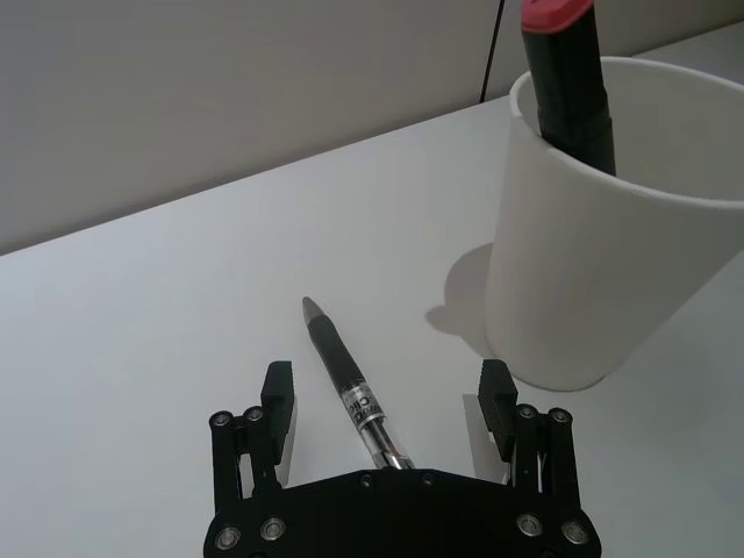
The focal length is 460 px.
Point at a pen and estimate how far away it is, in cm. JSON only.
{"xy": [347, 377], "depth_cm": 19.1}
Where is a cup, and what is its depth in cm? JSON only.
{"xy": [606, 280], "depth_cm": 13.9}
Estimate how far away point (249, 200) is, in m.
0.286
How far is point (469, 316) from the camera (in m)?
0.227
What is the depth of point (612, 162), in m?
0.128
